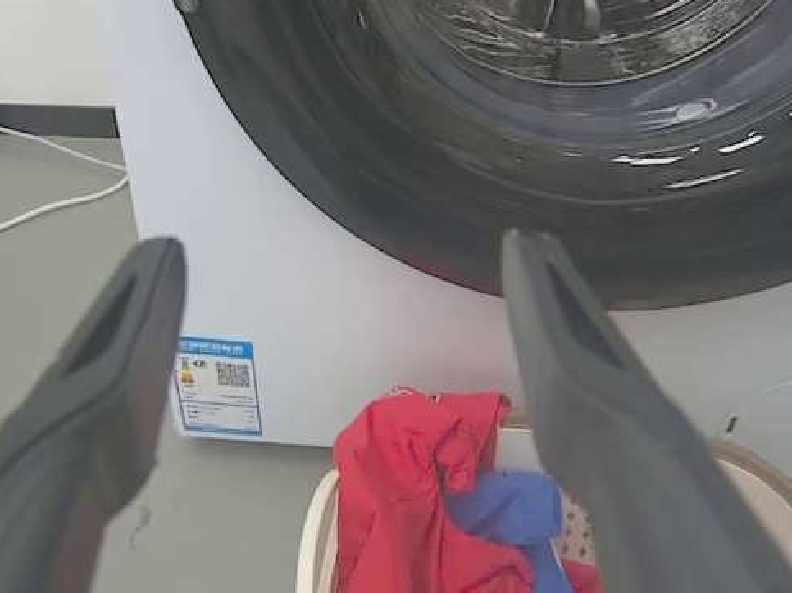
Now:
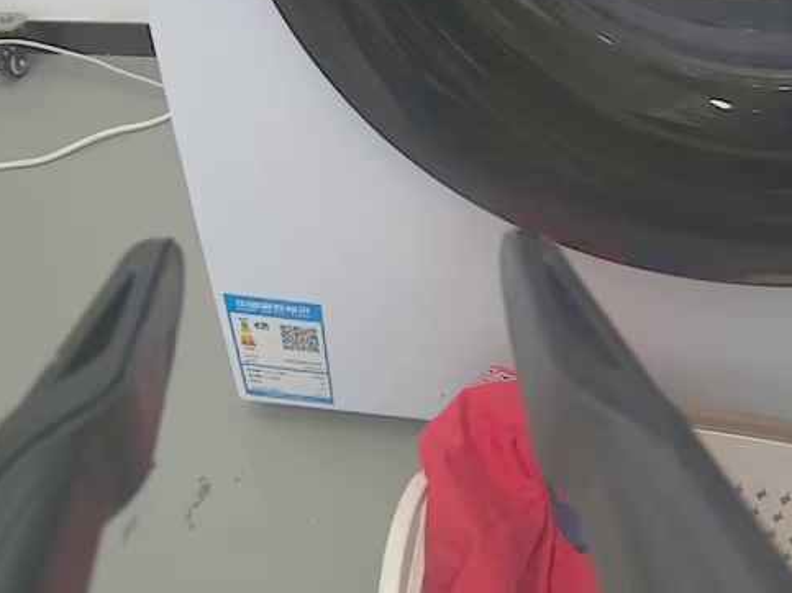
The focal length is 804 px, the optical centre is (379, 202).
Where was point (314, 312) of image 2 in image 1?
[245, 349]
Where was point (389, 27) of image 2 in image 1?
[306, 110]
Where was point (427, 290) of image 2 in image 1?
[341, 328]
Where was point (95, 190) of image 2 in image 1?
[42, 258]
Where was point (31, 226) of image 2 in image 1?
out of view
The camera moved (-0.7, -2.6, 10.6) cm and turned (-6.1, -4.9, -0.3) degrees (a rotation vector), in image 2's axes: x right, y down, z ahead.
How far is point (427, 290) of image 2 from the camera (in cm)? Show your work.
Match in image 1: (341, 328)
Lens distortion: small
Corrected for the turn = (341, 328) rotated by (6.1, 4.9, 0.3) degrees = (409, 241)
Parallax in y = 241 - 290 = -49 px
Pixels from centre = 241 - 202 = 39 px
Depth = (focal length * move down - pixels from centre * move ahead) / parallax = (804 * (-2.6) - 39 * 10.6) / (-49) = (-2090.4 - 413.4) / (-49) = -2503.8 / (-49) = 51.1 cm
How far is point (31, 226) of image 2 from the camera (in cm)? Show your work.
Match in image 1: out of view, so can't triangulate
Estimated depth: about 85.1 cm
